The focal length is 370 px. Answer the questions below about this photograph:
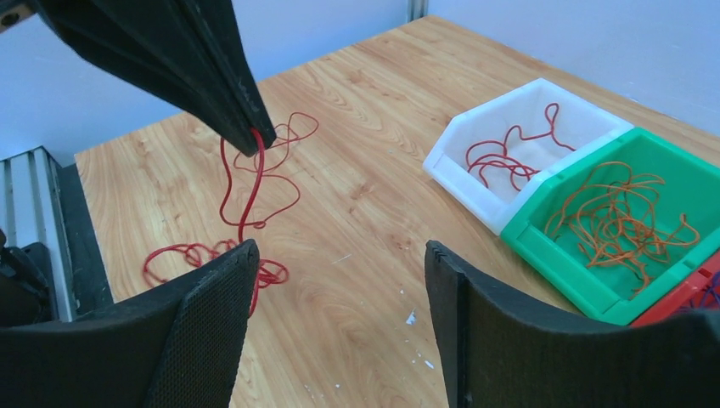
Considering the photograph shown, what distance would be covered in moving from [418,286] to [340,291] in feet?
0.248

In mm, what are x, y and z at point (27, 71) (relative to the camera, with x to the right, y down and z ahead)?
(-439, -173, 483)

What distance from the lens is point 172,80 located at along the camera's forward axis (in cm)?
14.3

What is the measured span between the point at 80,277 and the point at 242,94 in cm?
38.7

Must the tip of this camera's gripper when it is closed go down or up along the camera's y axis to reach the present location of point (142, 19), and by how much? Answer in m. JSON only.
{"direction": "up", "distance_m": 0.071}

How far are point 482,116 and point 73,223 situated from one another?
0.511m

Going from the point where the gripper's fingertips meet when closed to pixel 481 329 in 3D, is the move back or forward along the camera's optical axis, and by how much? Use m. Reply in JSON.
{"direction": "back", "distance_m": 0.066}

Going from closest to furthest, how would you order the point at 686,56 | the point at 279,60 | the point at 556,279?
the point at 556,279, the point at 686,56, the point at 279,60

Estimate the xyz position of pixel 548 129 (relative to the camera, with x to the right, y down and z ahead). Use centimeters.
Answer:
(23.4, -8.8, 44.3)

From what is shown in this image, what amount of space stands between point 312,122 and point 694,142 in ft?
1.664

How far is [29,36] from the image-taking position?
0.463 meters

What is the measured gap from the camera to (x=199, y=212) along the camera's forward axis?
438mm

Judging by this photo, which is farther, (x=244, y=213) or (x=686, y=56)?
(x=686, y=56)

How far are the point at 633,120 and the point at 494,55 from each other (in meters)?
0.246

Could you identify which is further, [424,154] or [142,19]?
[424,154]

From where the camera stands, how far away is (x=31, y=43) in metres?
0.469

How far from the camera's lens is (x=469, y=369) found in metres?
0.092

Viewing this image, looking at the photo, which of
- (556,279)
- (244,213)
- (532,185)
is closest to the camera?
(556,279)

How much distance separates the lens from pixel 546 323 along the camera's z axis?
66 mm

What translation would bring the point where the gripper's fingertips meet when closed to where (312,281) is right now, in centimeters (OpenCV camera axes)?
(-3.9, 6.0, 21.7)

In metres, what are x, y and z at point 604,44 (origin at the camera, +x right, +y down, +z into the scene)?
(0.362, -0.229, 0.528)

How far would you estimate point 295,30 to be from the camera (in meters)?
0.655

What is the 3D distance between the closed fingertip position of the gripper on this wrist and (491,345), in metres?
0.080

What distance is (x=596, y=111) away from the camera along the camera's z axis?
395 mm

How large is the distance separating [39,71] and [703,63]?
0.860 meters

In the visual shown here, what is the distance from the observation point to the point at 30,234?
1.410 feet

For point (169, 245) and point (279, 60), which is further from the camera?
point (279, 60)
